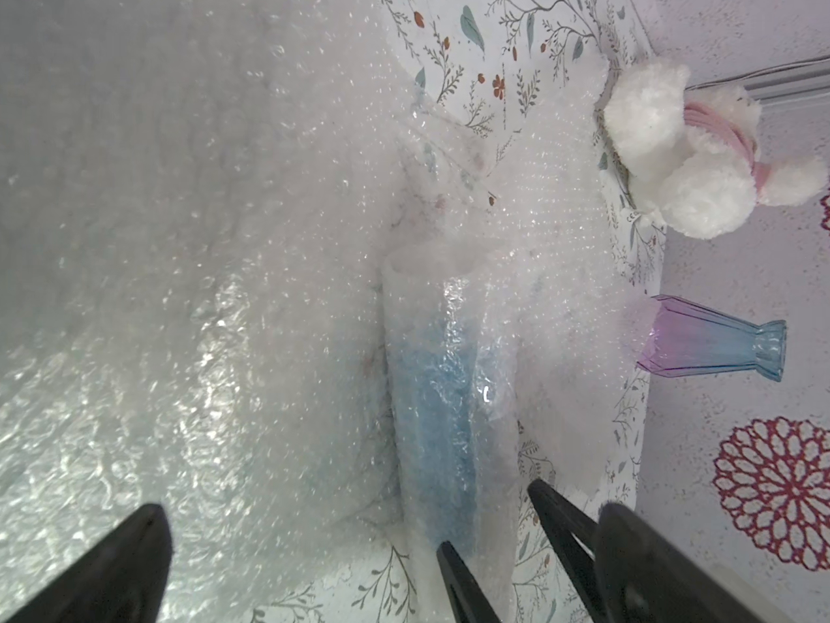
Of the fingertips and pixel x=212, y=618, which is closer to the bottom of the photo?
Pixel x=212, y=618 is closer to the bottom edge than the fingertips.
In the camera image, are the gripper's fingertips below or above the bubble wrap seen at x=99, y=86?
The gripper's fingertips appear below the bubble wrap seen at x=99, y=86 in the camera image.
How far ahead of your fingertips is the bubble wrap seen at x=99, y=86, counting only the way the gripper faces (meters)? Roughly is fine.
Roughly 0.10 meters.
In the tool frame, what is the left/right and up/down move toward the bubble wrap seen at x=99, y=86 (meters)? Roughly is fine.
Shift 0.10 meters left and 0.08 meters up.
